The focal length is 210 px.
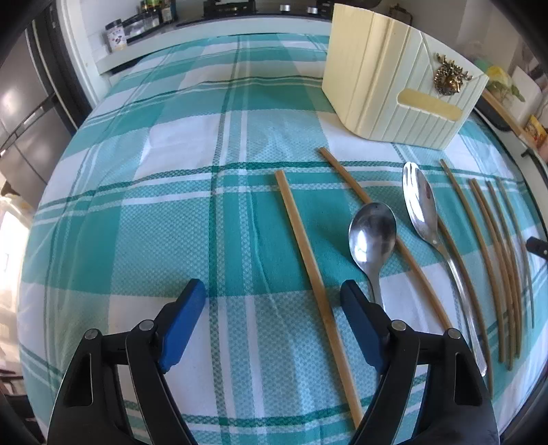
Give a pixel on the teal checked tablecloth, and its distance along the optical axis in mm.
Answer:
(171, 212), 139 mm

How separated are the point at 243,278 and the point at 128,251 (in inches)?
3.38

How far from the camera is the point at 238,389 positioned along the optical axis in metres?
0.090

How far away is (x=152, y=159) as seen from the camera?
0.535 ft

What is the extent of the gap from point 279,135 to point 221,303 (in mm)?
145

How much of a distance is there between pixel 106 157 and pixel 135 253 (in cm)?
13.4

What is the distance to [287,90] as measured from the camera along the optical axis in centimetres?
21.8

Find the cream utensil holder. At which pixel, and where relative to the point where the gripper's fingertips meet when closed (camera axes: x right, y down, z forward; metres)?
(400, 85), offset (0.106, -0.151, -0.009)

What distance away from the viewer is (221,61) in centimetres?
27.3

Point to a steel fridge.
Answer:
(24, 113)

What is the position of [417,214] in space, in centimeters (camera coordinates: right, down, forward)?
(10.7, -0.9, 13.0)

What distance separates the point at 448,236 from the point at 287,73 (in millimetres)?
283

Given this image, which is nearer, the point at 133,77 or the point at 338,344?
the point at 338,344

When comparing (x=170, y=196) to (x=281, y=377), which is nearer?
(x=281, y=377)

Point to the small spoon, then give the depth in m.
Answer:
[371, 236], 0.118 m

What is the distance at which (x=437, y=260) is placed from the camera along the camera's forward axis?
0.125 metres

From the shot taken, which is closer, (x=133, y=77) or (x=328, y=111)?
(x=328, y=111)

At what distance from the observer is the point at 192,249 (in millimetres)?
127

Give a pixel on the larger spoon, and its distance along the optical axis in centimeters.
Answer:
(421, 208), 12.9 centimeters

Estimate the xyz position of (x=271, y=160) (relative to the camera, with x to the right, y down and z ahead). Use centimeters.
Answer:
(-0.1, -5.2, 16.2)

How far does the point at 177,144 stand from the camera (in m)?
0.171

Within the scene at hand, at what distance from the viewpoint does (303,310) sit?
0.368 ft
